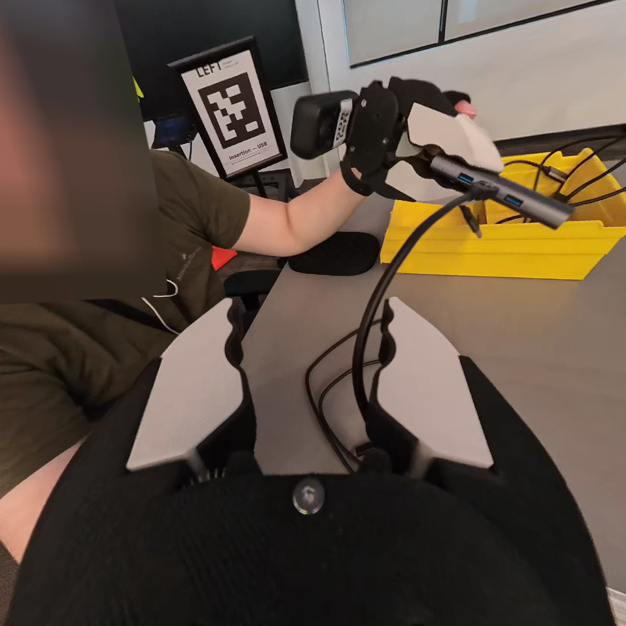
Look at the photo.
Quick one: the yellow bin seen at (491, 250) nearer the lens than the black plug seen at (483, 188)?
Nope.
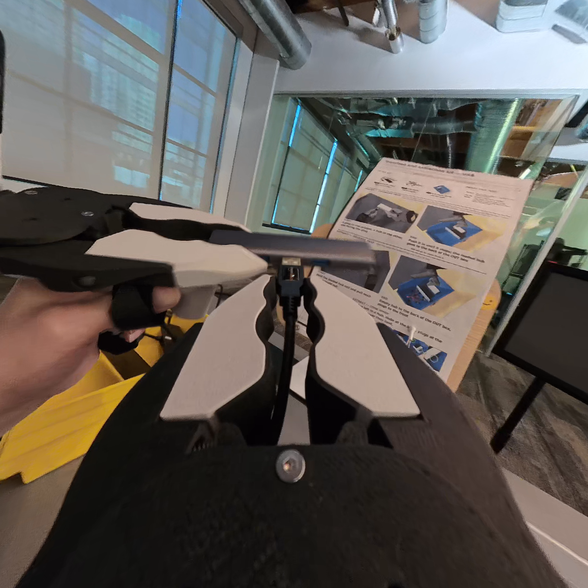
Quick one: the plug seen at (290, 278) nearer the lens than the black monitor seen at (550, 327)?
Yep.
